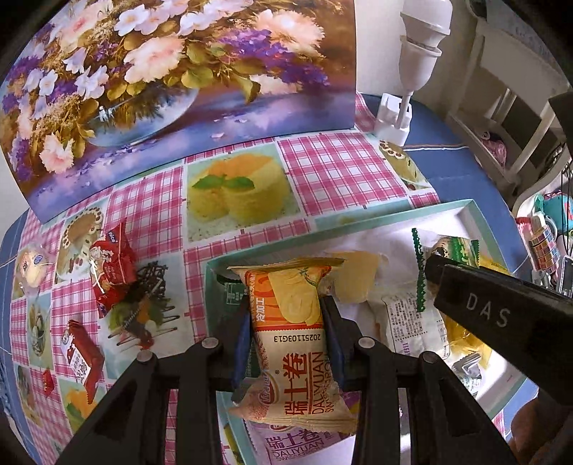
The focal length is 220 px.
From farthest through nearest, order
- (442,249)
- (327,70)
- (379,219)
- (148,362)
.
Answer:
(327,70) → (379,219) → (442,249) → (148,362)

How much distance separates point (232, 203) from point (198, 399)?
0.638 feet

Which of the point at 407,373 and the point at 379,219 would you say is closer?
the point at 407,373

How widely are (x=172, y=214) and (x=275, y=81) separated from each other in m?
0.196

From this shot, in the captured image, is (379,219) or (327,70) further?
(327,70)

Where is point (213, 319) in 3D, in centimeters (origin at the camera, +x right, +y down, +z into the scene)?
(-5.1, 5.3, 14.5)

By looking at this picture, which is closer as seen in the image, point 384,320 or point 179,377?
point 179,377

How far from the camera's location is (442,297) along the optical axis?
6.9 cm

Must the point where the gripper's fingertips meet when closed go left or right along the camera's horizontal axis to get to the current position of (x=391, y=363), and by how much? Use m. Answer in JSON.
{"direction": "right", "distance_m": 0.037}

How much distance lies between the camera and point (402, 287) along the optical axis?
0.167 metres

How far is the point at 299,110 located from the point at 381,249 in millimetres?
196

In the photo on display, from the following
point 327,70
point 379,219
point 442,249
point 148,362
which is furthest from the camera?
point 327,70

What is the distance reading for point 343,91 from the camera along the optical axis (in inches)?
8.96

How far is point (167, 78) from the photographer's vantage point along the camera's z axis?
0.556 feet

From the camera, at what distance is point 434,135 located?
28.3 centimetres

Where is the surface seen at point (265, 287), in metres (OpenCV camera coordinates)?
(-0.010, 0.020, 0.105)

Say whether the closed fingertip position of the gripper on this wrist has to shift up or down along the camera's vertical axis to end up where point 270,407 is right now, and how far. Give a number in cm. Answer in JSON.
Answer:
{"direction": "down", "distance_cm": 3.9}

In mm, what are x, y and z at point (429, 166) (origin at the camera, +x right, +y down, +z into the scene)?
(200, -110, 244)

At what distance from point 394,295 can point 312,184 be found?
14.0cm

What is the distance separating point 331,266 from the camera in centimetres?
11.7

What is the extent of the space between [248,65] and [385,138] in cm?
20.7

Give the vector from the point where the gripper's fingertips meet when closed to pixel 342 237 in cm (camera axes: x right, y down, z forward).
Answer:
(4.9, -4.2, 5.3)

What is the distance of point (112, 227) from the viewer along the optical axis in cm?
21.3

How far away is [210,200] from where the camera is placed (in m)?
0.222

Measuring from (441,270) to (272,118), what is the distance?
9.75 inches

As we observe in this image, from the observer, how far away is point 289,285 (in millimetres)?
105

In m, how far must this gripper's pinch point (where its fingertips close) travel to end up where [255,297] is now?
0.033
